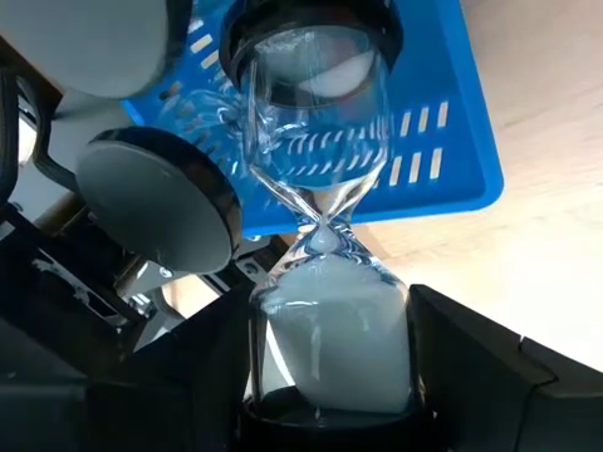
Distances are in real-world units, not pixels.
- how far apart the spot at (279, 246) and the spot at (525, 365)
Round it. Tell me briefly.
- approx 8 inches
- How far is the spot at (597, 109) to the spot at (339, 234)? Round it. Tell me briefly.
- Around 4 inches.
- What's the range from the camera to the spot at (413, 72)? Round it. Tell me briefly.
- It's roughly 6 inches from the lens.
